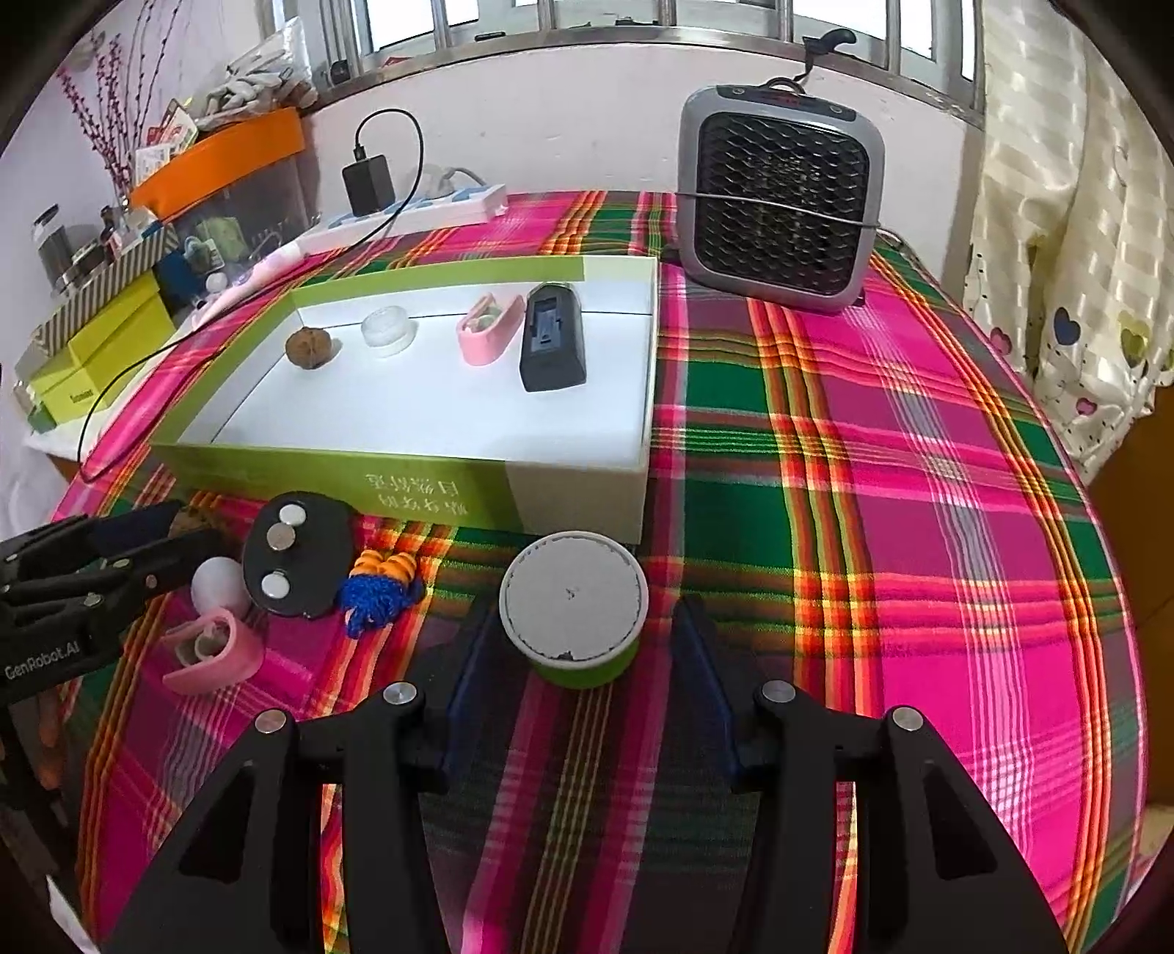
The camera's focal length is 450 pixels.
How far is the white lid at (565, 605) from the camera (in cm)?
10.3
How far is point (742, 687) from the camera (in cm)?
7.9
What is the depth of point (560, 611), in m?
0.098
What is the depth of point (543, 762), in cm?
10.3
